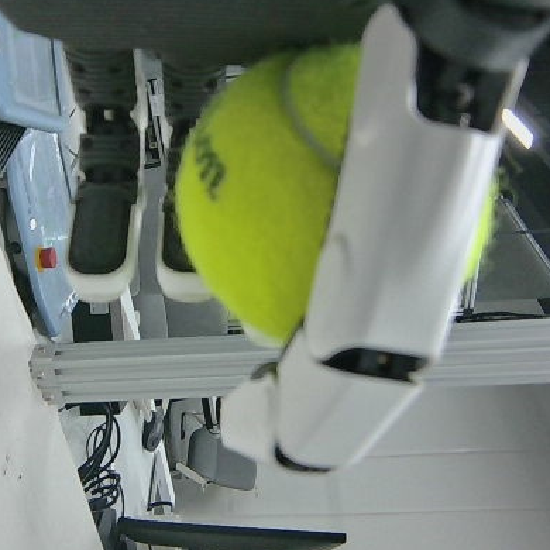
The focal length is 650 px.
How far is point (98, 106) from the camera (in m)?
0.162
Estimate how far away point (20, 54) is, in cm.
69.5
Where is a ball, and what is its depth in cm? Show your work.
Pixel: (263, 151)
Opposite edges: (227, 306), (287, 52)
Apparent size = sqrt((287 - 227)**2 + (306 - 52)**2) = 261 px
Actual size ~ 4.4 cm
Distance from the camera = focal length * actual size / apparent size = 650 * 4.4 / 261 = 11.0 cm
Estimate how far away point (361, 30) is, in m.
0.099
